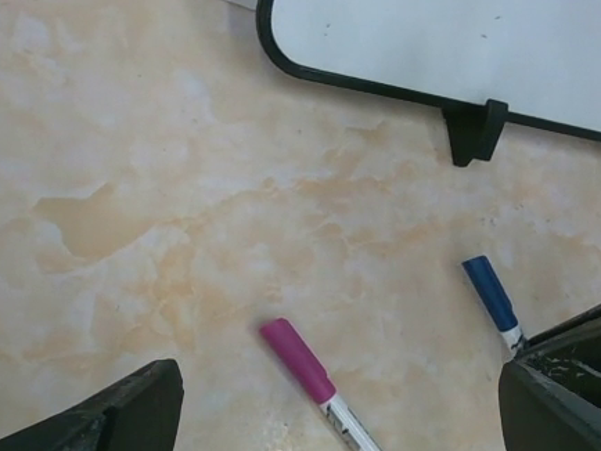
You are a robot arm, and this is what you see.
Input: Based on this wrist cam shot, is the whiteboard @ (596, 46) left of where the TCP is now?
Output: no
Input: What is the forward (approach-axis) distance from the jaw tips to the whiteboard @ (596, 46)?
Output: around 0.234 m
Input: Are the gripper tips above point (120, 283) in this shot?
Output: no
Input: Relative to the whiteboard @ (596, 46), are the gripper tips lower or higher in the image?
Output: lower
